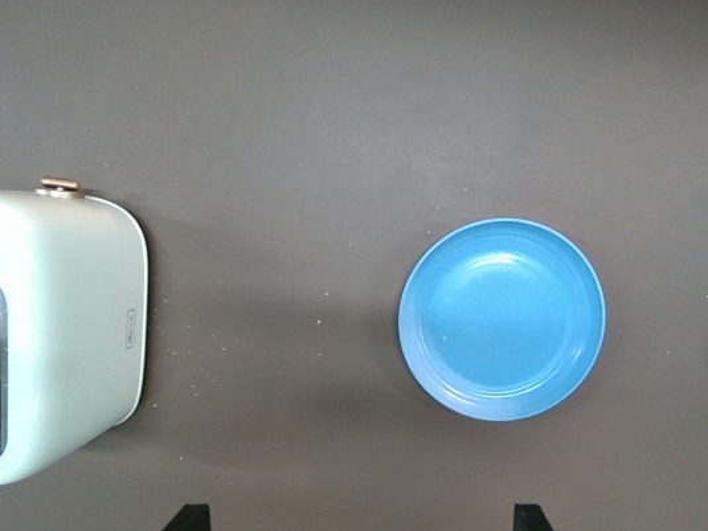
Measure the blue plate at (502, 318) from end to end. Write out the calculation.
Actual size ≈ 19.8 cm
Opposite edges: (398, 319), (604, 319)
Size in pixels = 604 - 398 = 206 px
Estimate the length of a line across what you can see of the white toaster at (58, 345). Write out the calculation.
Actual size ≈ 24.3 cm
Opposite edges: (58, 179), (58, 457)
Size in pixels = 457 - 179 = 278 px
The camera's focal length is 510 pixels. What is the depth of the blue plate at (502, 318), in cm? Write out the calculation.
Distance from the camera = focal length · actual size / size in pixels = 510 · 19.8 / 206 = 49.0 cm
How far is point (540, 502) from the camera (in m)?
0.551
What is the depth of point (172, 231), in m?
0.509
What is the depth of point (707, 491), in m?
0.545
